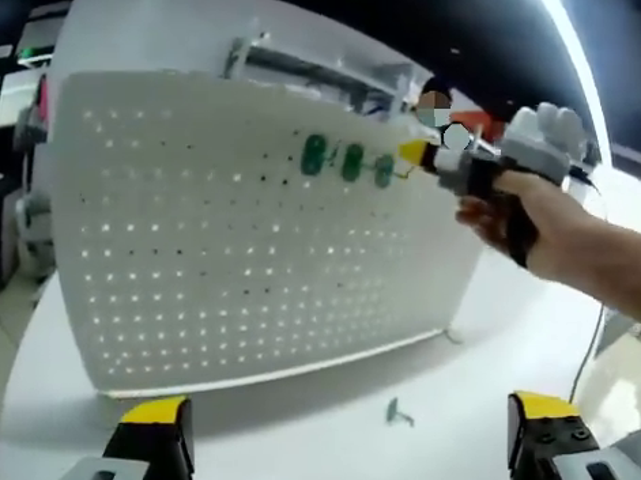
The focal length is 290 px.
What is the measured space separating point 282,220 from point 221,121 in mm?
125

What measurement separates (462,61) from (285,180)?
12.142 feet

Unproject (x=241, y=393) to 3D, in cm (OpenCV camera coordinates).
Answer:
(-11.4, 20.9, 35.2)

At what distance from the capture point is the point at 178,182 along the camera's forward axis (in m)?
0.24

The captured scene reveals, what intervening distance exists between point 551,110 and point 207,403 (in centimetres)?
50.4

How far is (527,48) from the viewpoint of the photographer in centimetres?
198.2

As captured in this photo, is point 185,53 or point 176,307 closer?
point 176,307

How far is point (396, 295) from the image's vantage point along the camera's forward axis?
465 mm

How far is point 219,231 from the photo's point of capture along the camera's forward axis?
0.28 m

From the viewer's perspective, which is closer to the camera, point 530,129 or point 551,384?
point 530,129

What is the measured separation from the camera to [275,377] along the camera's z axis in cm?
39.5

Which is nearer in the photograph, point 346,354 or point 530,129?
point 530,129

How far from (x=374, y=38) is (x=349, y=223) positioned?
3.43m

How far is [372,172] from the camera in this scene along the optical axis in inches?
13.62

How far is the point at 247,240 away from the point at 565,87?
13.541ft

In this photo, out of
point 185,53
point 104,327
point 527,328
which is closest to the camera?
point 104,327

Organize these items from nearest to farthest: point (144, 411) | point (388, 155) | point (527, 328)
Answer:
point (144, 411) → point (388, 155) → point (527, 328)

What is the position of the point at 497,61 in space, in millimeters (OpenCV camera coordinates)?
(2001, -2187, 2477)

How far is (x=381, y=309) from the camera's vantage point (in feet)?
1.51

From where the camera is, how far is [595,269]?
139mm

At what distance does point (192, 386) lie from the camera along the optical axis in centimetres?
33.2

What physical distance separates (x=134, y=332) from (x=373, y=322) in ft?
1.19

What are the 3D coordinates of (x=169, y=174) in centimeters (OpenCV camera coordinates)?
(-13.9, -6.2, 23.7)
